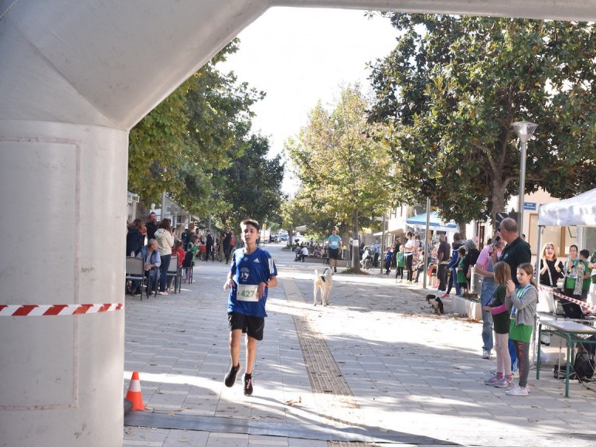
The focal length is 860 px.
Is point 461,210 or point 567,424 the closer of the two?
point 567,424

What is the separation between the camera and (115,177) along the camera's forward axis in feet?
19.2

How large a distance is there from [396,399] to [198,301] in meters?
11.4

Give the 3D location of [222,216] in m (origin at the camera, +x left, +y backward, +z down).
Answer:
(5.93, -67.56, -0.52)

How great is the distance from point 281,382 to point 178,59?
4.90 meters

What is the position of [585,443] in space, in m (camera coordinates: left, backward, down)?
(-2.46, -7.34, 1.88)

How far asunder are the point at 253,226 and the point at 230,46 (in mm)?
14743

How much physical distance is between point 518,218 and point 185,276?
12520 millimetres

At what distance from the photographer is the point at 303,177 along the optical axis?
137 ft

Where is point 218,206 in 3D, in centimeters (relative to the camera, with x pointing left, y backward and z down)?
(469, -5081, -103)

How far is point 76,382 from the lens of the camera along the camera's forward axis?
5.54m

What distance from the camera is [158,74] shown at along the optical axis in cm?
568

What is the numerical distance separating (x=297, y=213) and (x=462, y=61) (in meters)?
40.6

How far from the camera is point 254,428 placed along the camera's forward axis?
7.26m

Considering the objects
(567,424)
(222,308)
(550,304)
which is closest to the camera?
(567,424)

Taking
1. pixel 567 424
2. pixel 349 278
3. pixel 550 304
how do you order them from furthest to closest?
pixel 349 278 > pixel 550 304 > pixel 567 424

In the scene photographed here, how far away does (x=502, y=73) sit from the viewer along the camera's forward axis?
63.0 feet

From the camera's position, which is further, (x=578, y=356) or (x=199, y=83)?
(x=199, y=83)

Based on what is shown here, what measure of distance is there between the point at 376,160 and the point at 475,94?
1724 cm

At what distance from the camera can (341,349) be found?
12.7 meters

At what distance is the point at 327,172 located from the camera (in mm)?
37743

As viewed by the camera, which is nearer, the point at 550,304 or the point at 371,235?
the point at 550,304

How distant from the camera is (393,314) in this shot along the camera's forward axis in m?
19.1
